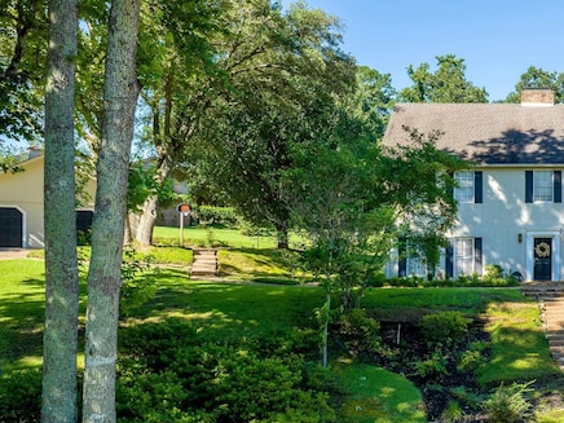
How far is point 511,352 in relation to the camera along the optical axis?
13.1 meters

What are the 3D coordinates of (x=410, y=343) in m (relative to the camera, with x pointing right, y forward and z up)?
(3.56, 13.62, -3.64)

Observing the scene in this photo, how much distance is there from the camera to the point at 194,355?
899 centimetres

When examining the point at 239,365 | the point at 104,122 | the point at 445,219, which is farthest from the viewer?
the point at 445,219

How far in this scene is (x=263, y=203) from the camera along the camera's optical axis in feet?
79.7

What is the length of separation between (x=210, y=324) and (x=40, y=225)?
57.9 feet

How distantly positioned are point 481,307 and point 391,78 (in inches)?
1579

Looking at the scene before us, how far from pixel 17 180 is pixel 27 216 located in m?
1.90

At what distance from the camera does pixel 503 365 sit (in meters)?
12.4

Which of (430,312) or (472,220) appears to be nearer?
(430,312)

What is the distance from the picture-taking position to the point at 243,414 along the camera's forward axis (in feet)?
26.0

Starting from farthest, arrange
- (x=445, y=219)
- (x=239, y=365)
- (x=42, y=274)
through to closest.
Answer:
(x=42, y=274)
(x=445, y=219)
(x=239, y=365)

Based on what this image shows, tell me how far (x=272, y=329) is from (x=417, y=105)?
579 inches

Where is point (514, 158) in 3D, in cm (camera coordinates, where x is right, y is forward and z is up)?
(954, 2005, 218)

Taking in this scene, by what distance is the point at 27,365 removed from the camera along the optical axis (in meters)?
10.1

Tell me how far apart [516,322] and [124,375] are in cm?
1139

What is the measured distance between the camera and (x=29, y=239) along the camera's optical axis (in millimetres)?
26670

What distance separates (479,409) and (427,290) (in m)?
5.96

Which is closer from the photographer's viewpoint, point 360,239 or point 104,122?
point 104,122

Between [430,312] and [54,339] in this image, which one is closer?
[54,339]

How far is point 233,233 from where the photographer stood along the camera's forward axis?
43195 millimetres

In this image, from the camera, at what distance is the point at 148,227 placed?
2392 centimetres

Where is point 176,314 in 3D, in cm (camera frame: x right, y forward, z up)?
(-281, 1361, -277)
